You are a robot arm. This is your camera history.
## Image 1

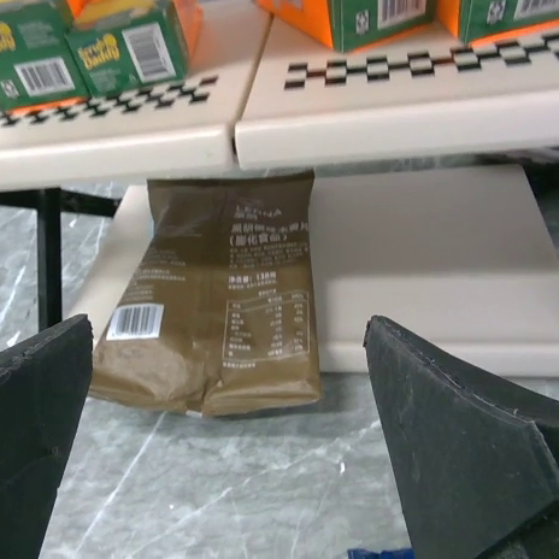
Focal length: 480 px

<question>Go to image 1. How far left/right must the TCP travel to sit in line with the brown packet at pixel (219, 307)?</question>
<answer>Left by 1.9 centimetres.</answer>
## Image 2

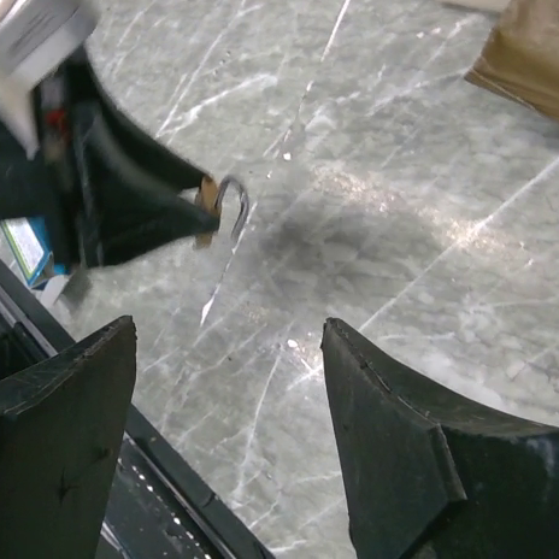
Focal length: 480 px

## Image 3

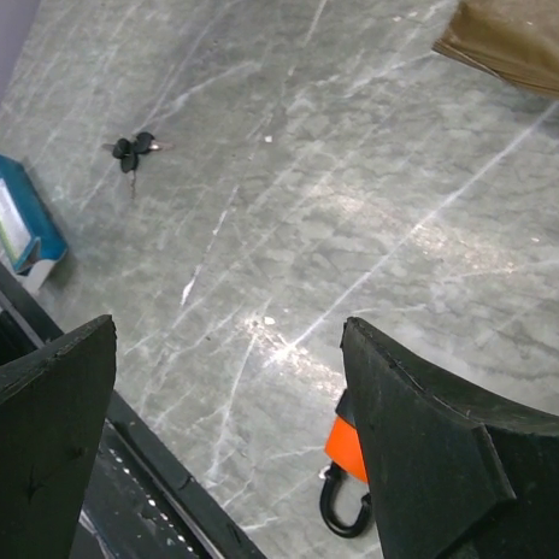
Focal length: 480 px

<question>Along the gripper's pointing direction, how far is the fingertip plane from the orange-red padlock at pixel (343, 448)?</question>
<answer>1.2 centimetres.</answer>
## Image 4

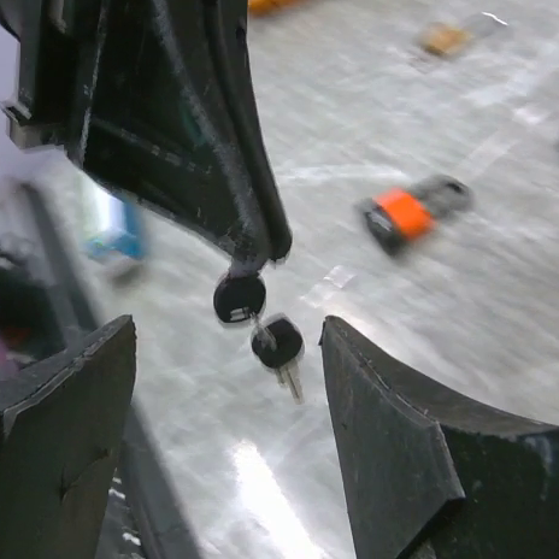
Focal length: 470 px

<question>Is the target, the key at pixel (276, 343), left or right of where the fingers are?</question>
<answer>Right.</answer>
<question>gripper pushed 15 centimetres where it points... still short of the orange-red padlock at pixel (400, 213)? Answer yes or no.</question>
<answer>Yes.</answer>
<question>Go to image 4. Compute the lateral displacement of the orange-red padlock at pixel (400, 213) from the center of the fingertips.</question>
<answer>Right by 12.6 centimetres.</answer>
